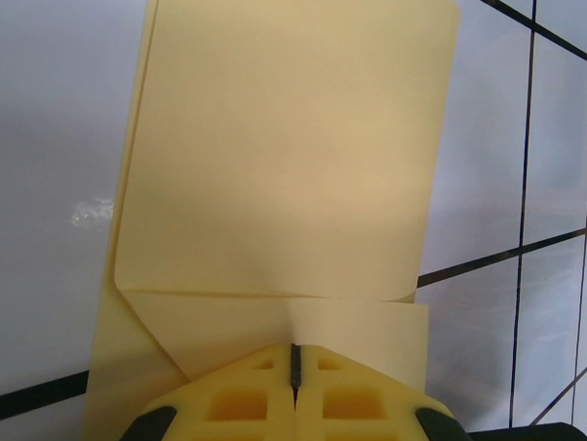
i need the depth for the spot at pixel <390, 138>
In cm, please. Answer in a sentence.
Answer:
The spot at pixel <390, 138> appears at a camera distance of 11.4 centimetres.
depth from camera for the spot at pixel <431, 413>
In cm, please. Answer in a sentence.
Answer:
Relative to the camera, the spot at pixel <431, 413> sits at a depth of 6.2 centimetres.
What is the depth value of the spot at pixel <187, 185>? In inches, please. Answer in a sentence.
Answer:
The spot at pixel <187, 185> is at a depth of 3.0 inches.
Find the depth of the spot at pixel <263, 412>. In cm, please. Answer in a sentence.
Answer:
From the viewpoint of this photo, the spot at pixel <263, 412> is 7.2 centimetres away.
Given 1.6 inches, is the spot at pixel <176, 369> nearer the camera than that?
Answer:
no
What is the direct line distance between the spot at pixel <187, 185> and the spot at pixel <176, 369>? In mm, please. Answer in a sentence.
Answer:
The direct distance between the spot at pixel <187, 185> and the spot at pixel <176, 369> works out to 37 millimetres.
